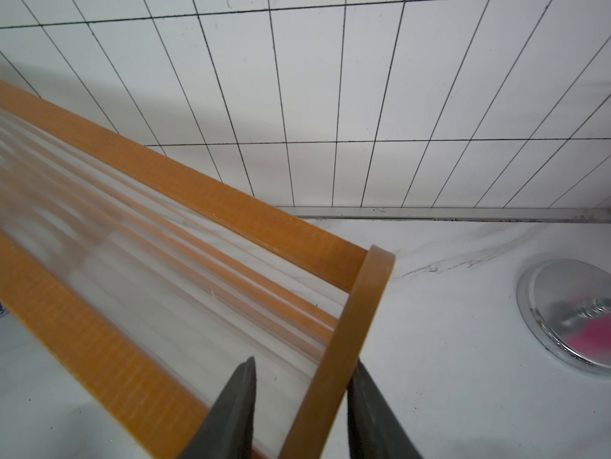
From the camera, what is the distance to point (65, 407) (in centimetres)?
34.7

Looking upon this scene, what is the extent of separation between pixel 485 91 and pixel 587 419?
0.393 m

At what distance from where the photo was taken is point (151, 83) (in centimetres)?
33.3

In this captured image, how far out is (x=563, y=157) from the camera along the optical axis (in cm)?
39.2

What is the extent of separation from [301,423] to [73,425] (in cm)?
44.4

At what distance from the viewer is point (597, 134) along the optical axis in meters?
0.358

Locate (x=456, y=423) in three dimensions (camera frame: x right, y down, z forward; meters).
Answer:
(0.188, 0.225, 0.324)

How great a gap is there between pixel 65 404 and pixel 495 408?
0.576 metres

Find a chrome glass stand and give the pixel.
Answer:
(586, 318)

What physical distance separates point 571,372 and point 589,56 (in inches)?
14.04

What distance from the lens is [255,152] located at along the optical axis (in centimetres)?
41.5

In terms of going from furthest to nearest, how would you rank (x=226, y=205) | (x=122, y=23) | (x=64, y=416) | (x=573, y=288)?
(x=573, y=288) > (x=64, y=416) > (x=122, y=23) > (x=226, y=205)

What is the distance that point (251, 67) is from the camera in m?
0.310

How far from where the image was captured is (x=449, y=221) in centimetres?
46.6

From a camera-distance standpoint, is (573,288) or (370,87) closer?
(370,87)

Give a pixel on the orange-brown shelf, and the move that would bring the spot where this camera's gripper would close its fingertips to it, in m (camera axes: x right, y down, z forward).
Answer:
(182, 178), offset (-0.063, -0.076, 0.038)

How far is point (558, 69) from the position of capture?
0.295 meters

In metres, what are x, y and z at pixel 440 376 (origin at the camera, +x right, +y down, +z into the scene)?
(0.181, 0.184, 0.349)

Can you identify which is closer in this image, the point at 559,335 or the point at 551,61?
the point at 551,61
